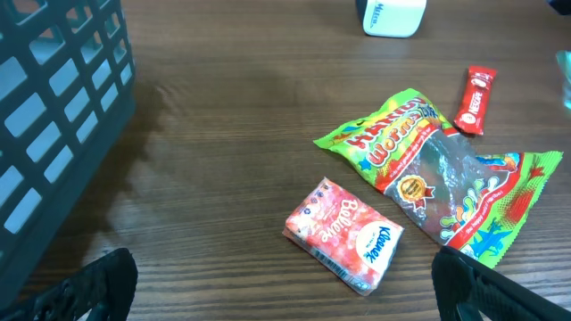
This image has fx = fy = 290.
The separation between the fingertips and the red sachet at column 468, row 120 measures 31.5 centimetres.
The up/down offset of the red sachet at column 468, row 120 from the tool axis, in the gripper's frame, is 2.8 centimetres down.
